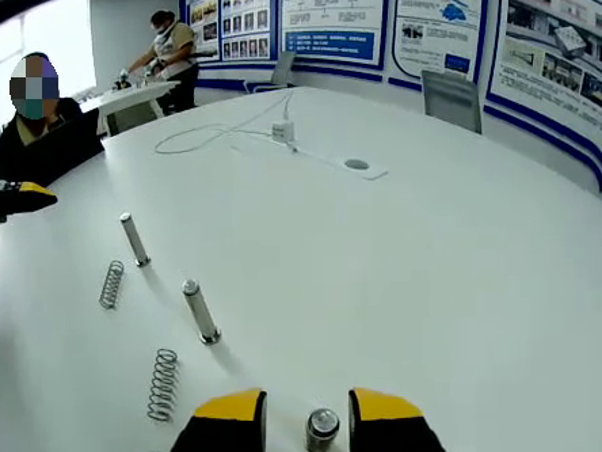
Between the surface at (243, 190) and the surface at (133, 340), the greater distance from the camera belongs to the surface at (243, 190).
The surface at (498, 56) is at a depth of 1.3m.
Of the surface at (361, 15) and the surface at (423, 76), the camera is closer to the surface at (423, 76).
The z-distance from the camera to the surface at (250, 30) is 2.7m.
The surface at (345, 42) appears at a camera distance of 2.1m.
